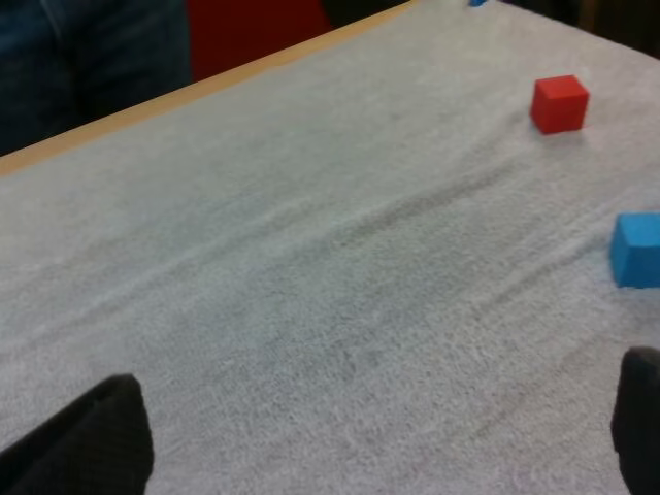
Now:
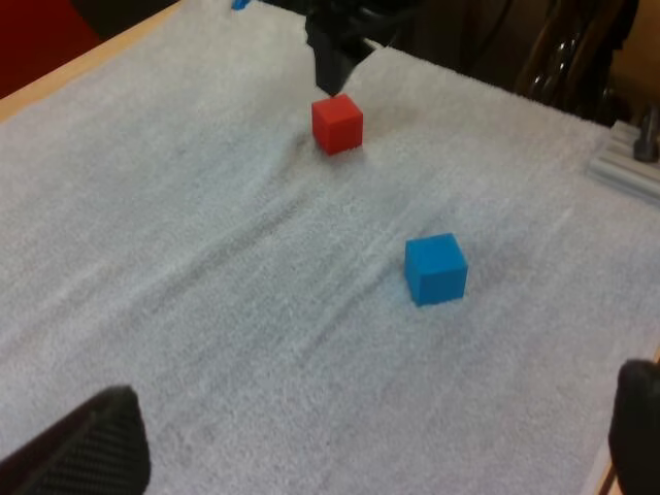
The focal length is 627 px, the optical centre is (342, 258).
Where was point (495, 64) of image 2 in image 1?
out of view
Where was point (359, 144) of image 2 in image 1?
[579, 128]
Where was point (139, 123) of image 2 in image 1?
[362, 91]
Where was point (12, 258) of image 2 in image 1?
[232, 184]
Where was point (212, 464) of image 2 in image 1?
[372, 385]
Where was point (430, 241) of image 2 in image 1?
[646, 218]
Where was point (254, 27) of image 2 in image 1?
[487, 20]
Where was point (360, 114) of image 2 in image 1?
[586, 94]
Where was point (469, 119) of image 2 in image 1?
out of view
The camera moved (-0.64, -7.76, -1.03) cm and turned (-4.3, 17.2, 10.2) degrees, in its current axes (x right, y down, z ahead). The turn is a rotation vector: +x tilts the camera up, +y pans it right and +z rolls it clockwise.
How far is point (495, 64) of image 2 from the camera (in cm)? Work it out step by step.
Same point in image 1: out of view, so can't triangulate
Depth by eye ≈ 156.2 cm
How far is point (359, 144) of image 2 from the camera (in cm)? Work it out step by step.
Same point in image 1: (579, 128)
Lens distortion: small
Without the rotation = (579, 128) rotated by (4.3, -17.2, -10.2) degrees = (355, 65)
Parallax in y = 65 − 144 = -79 px
Pixels from centre = 65 − 258 = -193 px
Depth = (focal length × move down − pixels from centre × move ahead) / parallax = (627 × (-7.76) − (-193) × (-1.03)) / (-79) = (-4865.52 − 198.79) / (-79) = -5064.31 / (-79) = 64.1 cm
